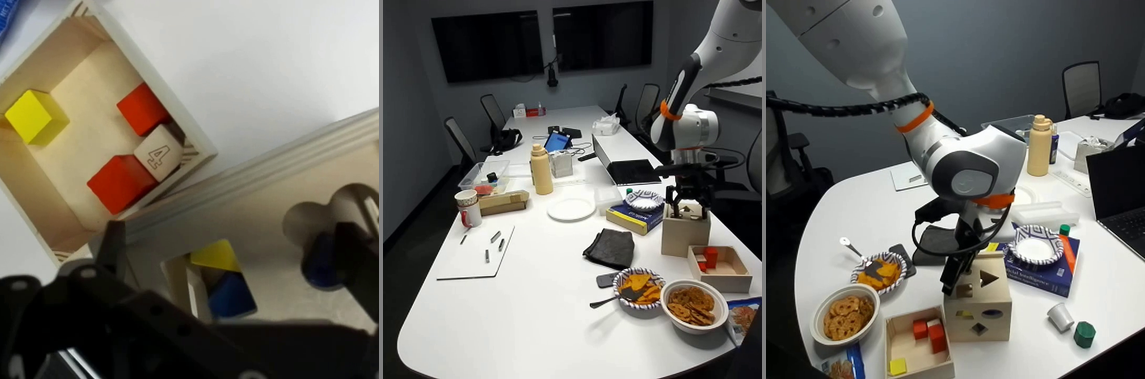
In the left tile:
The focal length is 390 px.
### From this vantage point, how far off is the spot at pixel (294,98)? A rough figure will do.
28 cm.

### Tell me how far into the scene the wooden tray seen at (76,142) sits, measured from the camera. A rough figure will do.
31 cm.

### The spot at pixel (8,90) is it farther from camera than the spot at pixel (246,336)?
Yep.

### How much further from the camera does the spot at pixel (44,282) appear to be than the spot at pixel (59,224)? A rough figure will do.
4 cm.

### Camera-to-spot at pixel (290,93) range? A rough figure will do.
28 cm.

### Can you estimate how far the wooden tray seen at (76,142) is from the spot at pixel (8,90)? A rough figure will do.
7 cm.

